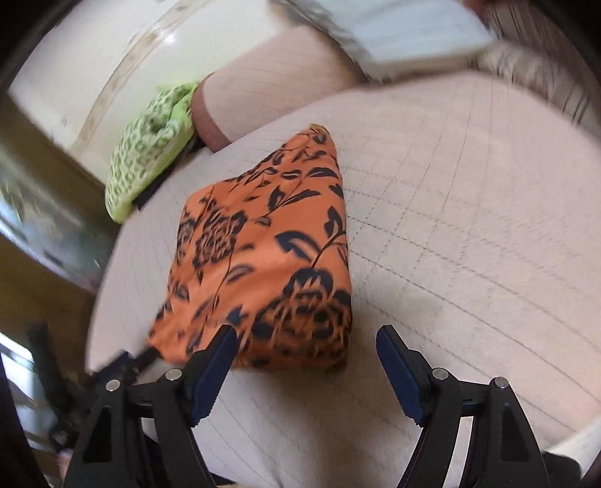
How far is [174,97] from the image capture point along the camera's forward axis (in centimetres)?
43.5

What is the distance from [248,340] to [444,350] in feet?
0.43

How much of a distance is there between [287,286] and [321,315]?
2.8cm

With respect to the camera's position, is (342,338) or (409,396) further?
(342,338)

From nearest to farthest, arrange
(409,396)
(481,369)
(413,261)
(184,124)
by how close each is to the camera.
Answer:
(409,396) → (481,369) → (413,261) → (184,124)

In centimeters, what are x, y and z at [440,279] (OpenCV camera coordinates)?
(10.2, 1.5, 15.1)

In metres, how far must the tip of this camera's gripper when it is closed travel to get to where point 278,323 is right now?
0.02

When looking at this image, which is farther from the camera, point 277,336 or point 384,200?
point 384,200

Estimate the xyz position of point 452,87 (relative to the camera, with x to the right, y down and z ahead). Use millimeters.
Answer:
(287, -330, 279)

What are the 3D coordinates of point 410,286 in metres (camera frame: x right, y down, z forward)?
(0.081, 0.020, 0.159)

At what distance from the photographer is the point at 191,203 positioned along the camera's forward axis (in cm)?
28.0

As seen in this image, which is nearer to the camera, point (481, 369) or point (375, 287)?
point (481, 369)

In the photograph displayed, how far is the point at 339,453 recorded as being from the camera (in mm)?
120

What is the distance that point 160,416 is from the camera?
4.7cm

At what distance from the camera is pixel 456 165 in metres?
0.19

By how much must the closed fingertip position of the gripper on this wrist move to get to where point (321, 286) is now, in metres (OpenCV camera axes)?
(0.011, -0.020, 0.015)

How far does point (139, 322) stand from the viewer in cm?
26.9

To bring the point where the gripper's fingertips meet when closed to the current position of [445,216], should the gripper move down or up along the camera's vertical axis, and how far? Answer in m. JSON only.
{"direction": "up", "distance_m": 0.074}

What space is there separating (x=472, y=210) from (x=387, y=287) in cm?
10.8

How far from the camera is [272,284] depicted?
15.3cm

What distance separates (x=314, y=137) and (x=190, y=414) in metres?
0.30

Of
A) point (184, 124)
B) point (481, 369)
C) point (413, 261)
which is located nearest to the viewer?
point (481, 369)

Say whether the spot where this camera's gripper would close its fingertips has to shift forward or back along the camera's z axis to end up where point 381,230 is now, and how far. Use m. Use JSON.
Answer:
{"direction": "forward", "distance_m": 0.067}

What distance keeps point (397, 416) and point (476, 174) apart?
0.23 metres

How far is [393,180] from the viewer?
0.709 feet

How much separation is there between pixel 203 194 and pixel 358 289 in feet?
0.76

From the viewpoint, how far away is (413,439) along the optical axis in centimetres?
10.6
